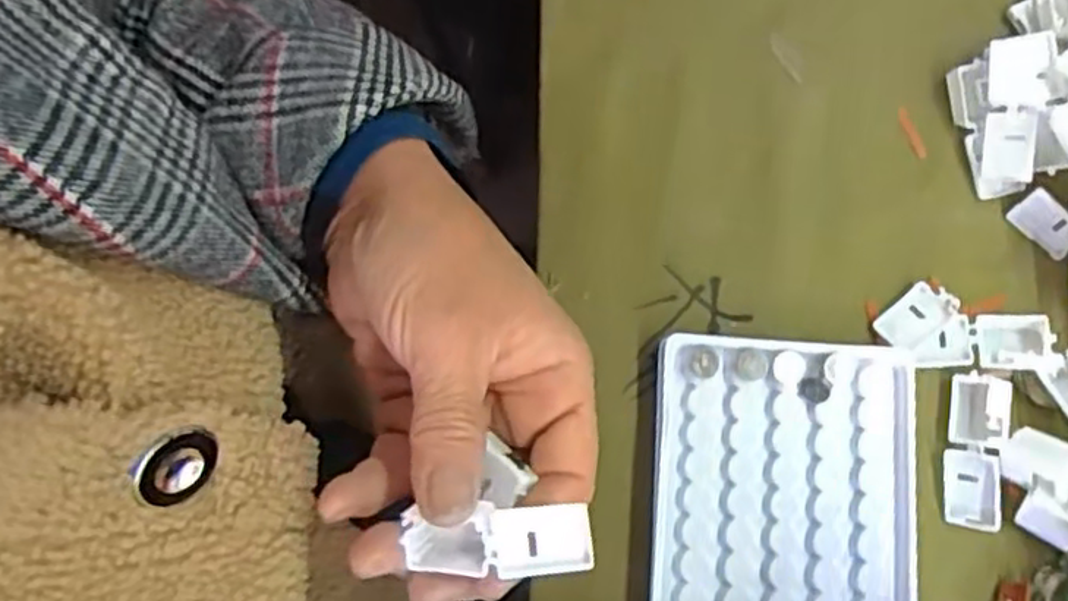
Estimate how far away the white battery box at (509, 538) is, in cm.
25.8
